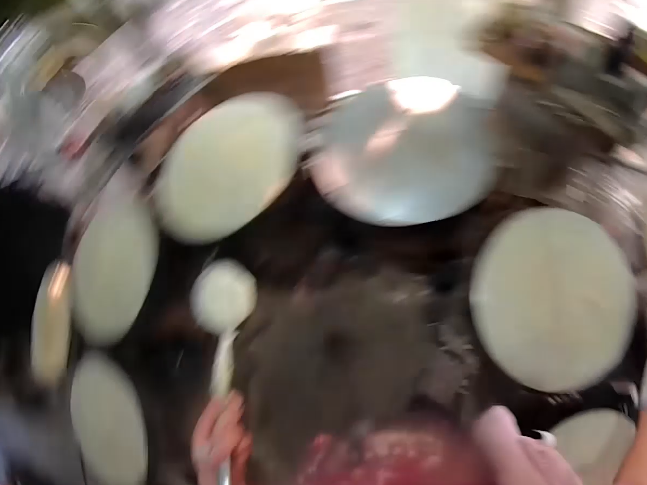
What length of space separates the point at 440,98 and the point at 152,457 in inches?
46.45

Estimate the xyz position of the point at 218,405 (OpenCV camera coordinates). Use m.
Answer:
(-0.134, 0.190, 0.353)

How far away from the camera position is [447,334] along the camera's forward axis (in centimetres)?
125.6

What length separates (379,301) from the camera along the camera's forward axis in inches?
52.59

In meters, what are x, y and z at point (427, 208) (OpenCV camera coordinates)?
(0.201, -0.067, 0.628)

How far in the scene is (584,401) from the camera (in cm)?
53.1

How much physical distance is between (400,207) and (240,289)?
350mm

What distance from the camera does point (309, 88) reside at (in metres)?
1.38

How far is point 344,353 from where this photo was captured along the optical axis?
137.4cm

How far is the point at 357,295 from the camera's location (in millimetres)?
1348

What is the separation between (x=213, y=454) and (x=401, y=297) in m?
1.10

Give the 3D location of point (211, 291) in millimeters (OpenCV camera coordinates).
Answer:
(-166, 68, 467)

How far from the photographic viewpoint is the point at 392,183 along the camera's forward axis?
2.112 feet

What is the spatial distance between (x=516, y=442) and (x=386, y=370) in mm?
1113

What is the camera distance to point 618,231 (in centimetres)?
114.5

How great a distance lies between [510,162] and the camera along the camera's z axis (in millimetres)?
689

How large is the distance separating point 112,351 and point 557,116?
130.1cm
